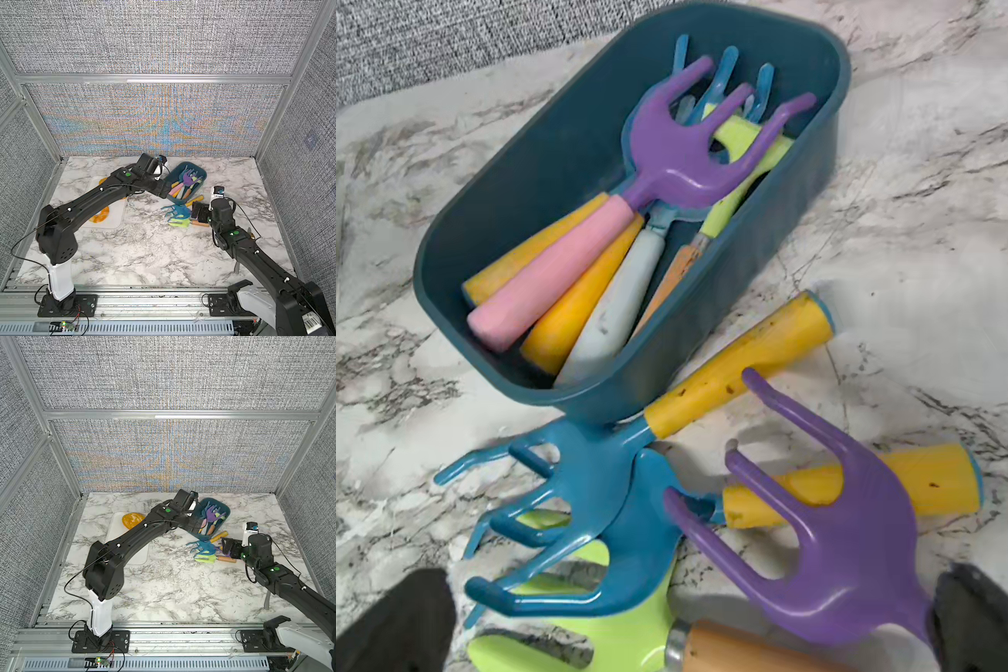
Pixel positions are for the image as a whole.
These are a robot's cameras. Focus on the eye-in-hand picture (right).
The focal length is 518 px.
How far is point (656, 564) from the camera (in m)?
0.224
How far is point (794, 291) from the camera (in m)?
0.286
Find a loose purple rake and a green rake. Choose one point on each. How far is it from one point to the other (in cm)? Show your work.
Loose purple rake: pixel (844, 548), depth ≈ 19.7 cm
Green rake: pixel (611, 668), depth ≈ 21.1 cm
Offset in the image plane ≈ 10.5 cm
Depth offset = 21.1 − 19.7 = 1.4 cm
Distance = √(offset in the image plane² + depth offset²) = √(10.5² + 1.4²) = 10.6 cm
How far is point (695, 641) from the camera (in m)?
0.205
